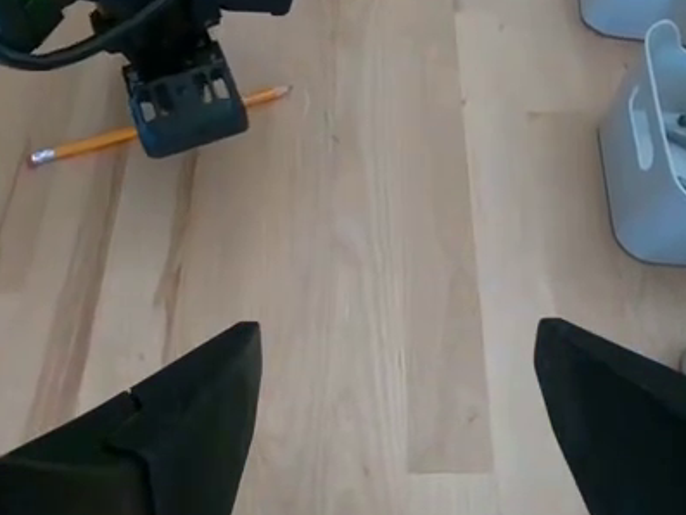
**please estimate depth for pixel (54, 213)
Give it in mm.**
361

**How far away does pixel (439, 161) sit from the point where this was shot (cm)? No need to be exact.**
39

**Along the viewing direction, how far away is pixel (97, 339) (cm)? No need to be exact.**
33

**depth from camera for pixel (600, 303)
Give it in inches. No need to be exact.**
14

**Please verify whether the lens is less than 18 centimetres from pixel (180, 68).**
no

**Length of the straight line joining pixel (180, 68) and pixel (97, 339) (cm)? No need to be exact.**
16

